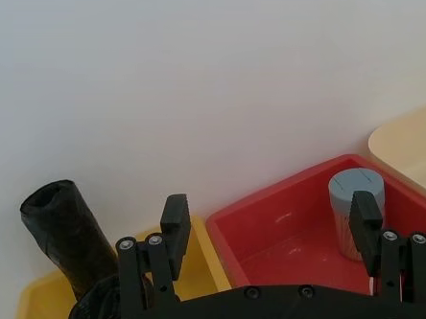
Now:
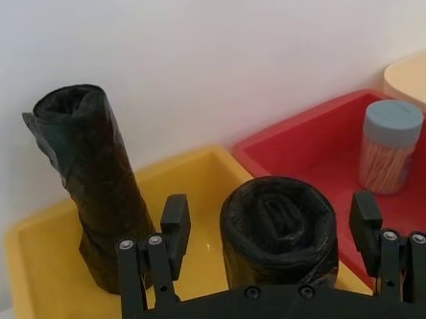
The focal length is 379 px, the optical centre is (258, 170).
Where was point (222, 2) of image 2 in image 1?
[175, 101]
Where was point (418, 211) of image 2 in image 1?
hidden
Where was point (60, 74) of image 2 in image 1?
[49, 173]
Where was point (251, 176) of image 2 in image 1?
[213, 248]
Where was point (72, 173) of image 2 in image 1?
[49, 253]
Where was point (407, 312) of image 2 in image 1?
on the gripper
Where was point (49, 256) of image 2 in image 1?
[56, 313]
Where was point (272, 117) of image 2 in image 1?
[251, 187]
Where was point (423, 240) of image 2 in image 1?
on the gripper
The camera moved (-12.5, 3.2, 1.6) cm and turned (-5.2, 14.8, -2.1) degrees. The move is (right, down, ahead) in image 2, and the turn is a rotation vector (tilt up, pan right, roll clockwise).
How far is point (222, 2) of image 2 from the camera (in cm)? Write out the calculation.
Match in image 1: (175, 101)
Lens distortion: small
With the camera's turn undone = (175, 101) rotated by (5.2, -14.8, 2.1) degrees = (64, 51)
Parallax in x = 64 - 222 = -158 px
Pixels from centre = 64 - 258 = -194 px
Depth = (focal length · move right - pixels from centre · move ahead) / parallax = (379 · (-12.5) - (-194) · 1.6) / (-158) = (-4737.5 - (-310.4)) / (-158) = -4427.1 / (-158) = 28.0 cm
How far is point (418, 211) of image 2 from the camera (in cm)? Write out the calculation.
Match in image 1: hidden, so can't triangulate
Depth by eye ≈ 35.7 cm
